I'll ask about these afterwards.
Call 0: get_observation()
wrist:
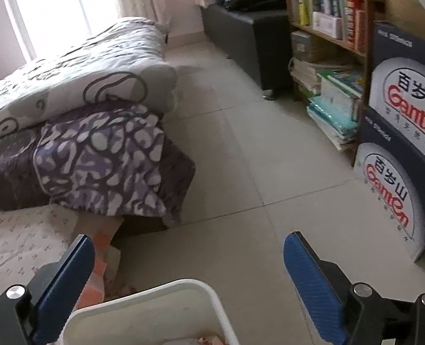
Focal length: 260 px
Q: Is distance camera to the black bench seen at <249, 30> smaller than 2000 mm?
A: yes
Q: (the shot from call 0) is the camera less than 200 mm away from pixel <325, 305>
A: yes
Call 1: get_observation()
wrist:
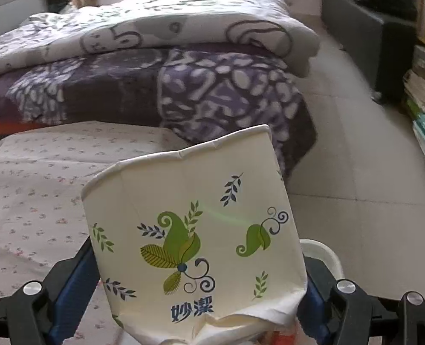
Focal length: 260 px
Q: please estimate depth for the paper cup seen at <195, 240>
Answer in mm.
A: 86 mm
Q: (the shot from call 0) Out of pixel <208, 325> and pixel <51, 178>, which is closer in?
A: pixel <208, 325>
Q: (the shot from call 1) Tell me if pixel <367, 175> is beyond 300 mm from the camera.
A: yes
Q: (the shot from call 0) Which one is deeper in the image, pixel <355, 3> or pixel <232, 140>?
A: pixel <232, 140>
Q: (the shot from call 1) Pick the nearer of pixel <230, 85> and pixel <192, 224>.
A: pixel <192, 224>
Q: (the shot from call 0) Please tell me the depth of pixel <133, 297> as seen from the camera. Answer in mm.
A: 308 mm
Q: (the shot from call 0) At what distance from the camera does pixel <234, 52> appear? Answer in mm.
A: 1379 mm
